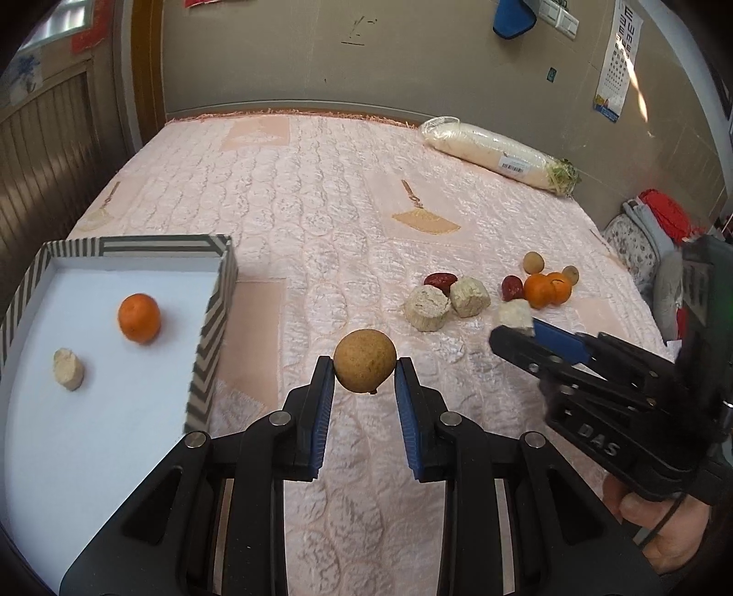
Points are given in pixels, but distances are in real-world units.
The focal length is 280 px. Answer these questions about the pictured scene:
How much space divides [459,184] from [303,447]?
1.262ft

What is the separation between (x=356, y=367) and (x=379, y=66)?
27.27 inches

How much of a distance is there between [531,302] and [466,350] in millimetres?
95

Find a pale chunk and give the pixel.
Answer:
(68, 368)

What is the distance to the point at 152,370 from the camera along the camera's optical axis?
139 millimetres

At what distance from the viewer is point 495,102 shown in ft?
1.889

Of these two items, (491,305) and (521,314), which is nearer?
(521,314)

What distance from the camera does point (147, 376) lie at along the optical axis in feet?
0.447

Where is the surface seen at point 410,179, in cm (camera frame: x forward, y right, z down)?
(33.7, 6.2, -15.5)

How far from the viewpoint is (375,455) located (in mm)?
141

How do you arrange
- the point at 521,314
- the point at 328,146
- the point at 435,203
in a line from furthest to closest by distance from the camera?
1. the point at 328,146
2. the point at 435,203
3. the point at 521,314

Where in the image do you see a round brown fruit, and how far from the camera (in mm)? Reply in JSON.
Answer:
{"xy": [364, 351], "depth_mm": 112}

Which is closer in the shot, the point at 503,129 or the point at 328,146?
the point at 328,146

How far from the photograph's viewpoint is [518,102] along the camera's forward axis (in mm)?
567

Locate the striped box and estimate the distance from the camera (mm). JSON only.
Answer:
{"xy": [215, 311], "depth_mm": 145}

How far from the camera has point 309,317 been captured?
18.9 cm

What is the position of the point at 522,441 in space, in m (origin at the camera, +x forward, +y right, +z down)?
(0.065, 0.047, 0.041)

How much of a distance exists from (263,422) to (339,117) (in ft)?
1.802

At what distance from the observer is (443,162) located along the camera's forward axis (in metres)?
0.399

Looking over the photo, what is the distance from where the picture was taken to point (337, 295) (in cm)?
20.3
